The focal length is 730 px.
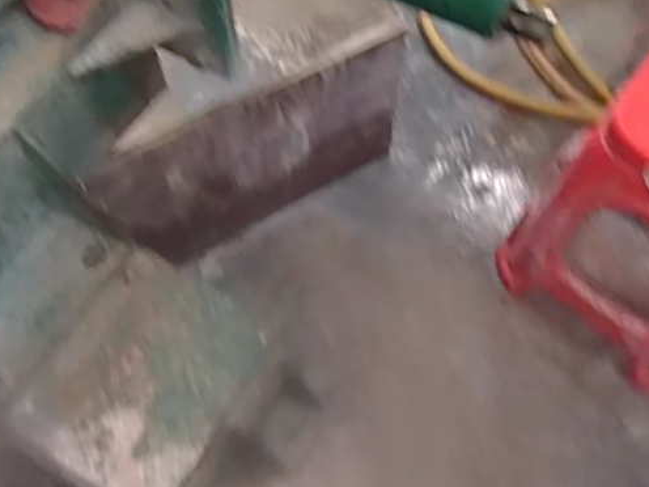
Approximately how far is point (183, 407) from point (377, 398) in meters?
0.445

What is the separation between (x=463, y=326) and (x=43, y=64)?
33.80 inches

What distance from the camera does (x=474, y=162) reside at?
158.1 centimetres

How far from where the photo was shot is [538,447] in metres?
1.284

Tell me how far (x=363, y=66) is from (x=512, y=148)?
0.488m

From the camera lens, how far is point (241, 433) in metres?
1.114

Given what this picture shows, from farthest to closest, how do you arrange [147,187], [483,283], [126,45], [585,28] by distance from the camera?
[585,28] → [483,283] → [147,187] → [126,45]

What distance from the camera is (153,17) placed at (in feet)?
2.932

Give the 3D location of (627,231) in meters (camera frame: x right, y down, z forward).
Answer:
(0.577, -0.028, 1.392)

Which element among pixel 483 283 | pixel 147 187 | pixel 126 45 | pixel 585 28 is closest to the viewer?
pixel 126 45

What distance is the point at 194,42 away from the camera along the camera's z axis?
3.016ft

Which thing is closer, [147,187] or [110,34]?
[110,34]

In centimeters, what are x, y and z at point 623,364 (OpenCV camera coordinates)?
(51.5, 20.1, 129.2)

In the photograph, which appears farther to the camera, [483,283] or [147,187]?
[483,283]

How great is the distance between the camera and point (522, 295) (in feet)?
4.508

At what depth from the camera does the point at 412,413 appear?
4.290 ft

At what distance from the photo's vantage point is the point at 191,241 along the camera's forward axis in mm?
1357

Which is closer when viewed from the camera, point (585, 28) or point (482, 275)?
point (482, 275)

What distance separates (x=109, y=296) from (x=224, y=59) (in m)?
0.343

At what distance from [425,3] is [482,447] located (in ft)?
2.483

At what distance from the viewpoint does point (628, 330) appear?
4.033ft

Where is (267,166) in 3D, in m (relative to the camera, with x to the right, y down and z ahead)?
(-0.101, -0.142, 1.317)

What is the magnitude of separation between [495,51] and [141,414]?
1092mm
